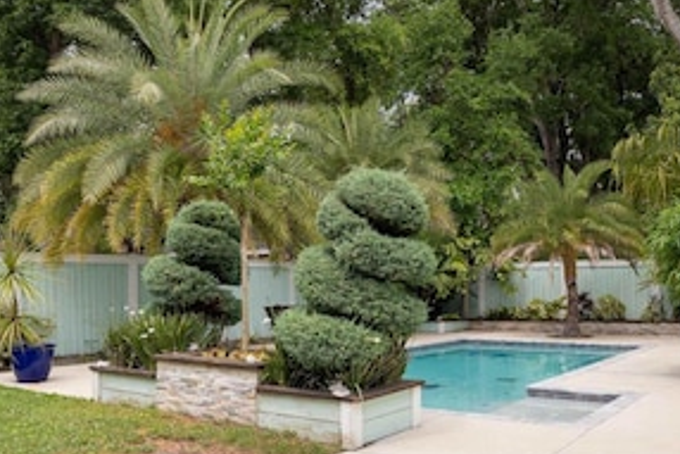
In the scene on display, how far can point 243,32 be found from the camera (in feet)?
48.7

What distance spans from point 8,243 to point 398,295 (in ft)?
25.4

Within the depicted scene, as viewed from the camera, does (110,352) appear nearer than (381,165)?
Yes

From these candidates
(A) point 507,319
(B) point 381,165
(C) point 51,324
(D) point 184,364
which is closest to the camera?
(D) point 184,364

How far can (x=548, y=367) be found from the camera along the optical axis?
580 inches

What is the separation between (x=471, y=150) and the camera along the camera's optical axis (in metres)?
22.1

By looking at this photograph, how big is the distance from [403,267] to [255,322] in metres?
10.1

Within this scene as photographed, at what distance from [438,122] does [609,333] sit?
7545 millimetres

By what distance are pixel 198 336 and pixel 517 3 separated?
2255cm

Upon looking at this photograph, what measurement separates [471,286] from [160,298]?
546 inches

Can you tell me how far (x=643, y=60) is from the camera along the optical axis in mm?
27439

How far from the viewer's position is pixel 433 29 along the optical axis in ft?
78.0

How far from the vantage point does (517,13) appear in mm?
28676

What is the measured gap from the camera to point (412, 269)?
26.2 feet

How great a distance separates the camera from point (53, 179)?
528 inches

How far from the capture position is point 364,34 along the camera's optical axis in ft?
67.6

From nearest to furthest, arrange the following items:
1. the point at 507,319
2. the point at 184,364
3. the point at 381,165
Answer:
the point at 184,364 < the point at 381,165 < the point at 507,319

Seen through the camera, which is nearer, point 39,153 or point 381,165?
point 39,153

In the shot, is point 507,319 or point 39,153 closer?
point 39,153

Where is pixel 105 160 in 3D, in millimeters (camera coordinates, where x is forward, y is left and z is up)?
(13179, 4009, 1110)

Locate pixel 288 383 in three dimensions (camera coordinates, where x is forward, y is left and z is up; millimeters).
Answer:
(7932, 539, -1663)

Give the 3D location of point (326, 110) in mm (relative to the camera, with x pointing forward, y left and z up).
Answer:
(17832, 305, 2626)

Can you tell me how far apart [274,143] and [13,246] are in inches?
237
